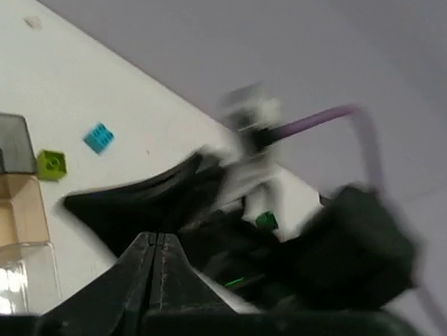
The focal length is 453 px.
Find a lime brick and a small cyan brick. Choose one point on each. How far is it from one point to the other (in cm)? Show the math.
Lime brick: at (51, 161), depth ~ 58.1 cm
Small cyan brick: at (99, 138), depth ~ 65.3 cm
Gap in the image plane ~ 6.3 cm
Depth gap = 65.3 - 58.1 = 7.2 cm
Distance = sqrt(gap in the image plane**2 + depth gap**2) = sqrt(6.3**2 + 7.2**2) = 9.6 cm
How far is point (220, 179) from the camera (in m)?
0.281
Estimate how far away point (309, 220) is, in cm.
27.8
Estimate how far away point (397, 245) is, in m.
0.264
